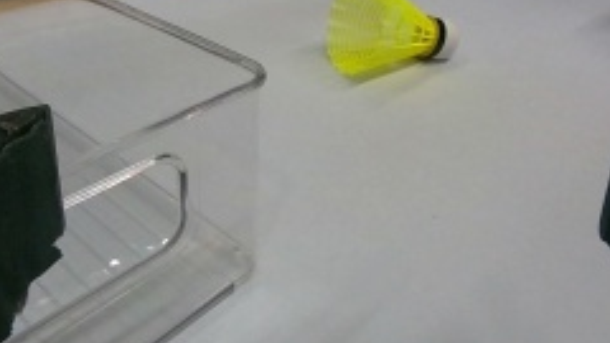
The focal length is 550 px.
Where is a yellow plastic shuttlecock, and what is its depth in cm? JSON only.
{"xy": [385, 34], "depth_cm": 32.5}
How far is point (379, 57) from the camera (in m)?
0.332
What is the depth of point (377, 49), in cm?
32.8
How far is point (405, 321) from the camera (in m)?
0.183
